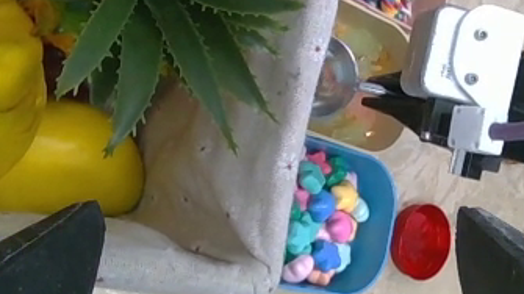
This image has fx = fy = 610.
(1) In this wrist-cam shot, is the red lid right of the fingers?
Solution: Yes
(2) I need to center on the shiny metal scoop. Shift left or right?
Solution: right
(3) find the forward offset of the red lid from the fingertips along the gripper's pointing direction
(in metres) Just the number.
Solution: 0.188
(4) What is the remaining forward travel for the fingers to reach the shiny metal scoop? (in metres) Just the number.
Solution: 0.209
